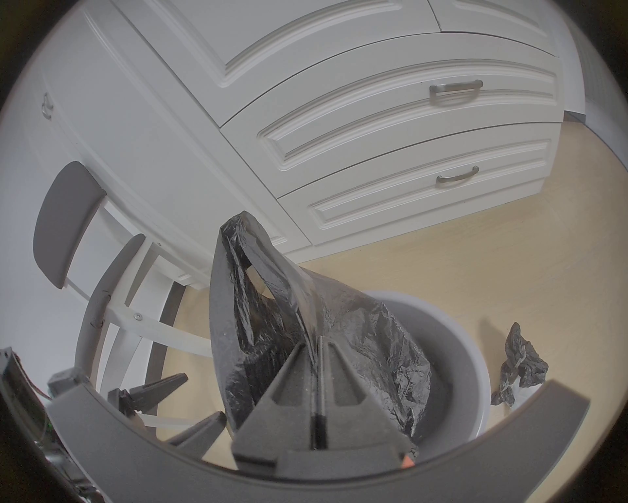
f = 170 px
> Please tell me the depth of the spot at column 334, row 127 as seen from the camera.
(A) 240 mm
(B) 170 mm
(A)
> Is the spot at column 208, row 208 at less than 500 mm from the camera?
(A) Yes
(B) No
(A)
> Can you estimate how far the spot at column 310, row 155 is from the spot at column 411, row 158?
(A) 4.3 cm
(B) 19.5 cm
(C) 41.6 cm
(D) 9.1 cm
(B)
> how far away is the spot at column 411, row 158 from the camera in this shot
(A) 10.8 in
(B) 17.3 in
(A)
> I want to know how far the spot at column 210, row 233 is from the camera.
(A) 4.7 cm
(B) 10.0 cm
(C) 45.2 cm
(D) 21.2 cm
(C)
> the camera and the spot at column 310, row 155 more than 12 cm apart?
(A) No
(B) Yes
(B)
